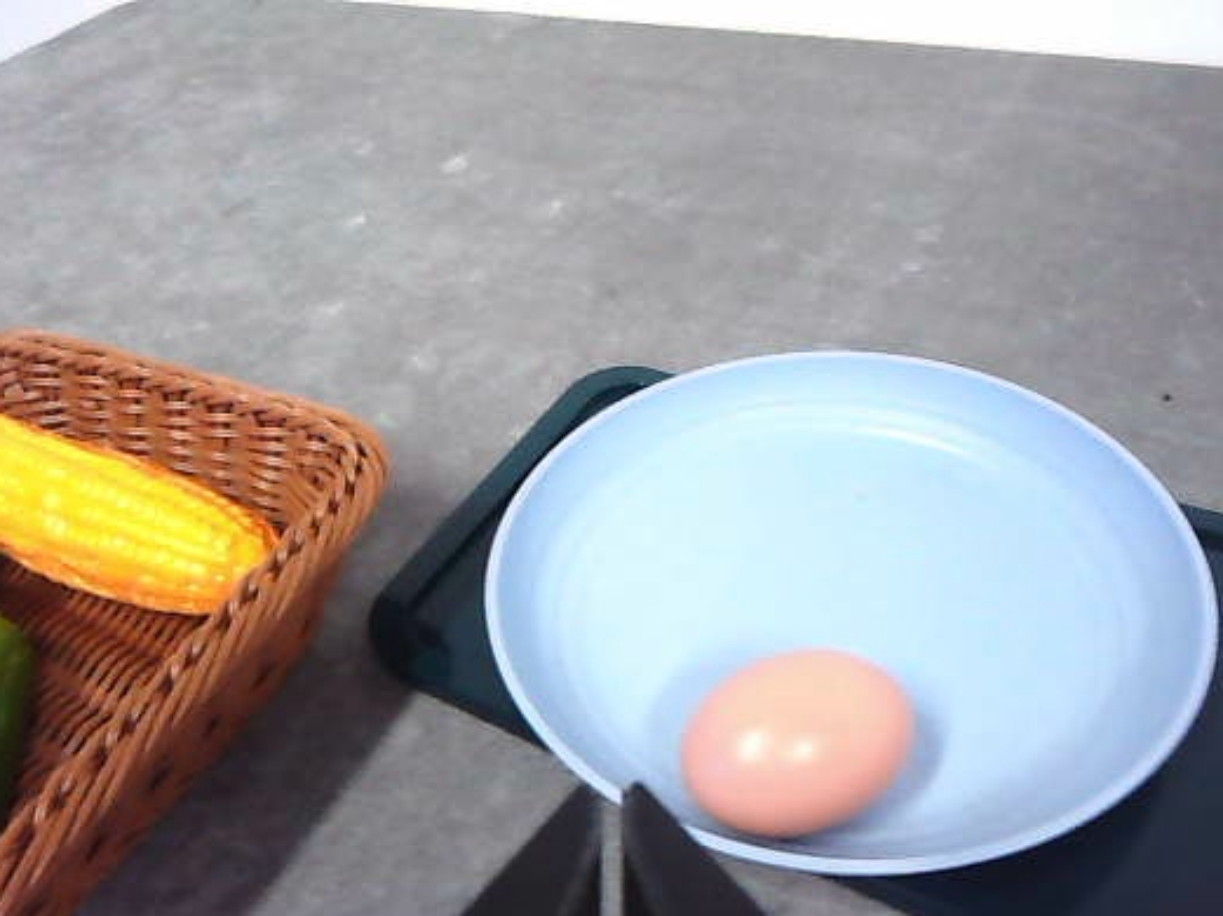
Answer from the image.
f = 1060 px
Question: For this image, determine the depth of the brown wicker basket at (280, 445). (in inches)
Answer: 13.1

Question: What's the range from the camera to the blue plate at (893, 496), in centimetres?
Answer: 34.8

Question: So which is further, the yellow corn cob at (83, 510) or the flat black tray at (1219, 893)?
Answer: yellow corn cob

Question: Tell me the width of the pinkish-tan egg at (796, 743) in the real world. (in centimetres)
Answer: 5.8

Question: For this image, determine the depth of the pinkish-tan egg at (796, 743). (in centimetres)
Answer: 24.7

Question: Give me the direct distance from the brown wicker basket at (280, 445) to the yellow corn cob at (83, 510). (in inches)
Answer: 2.4

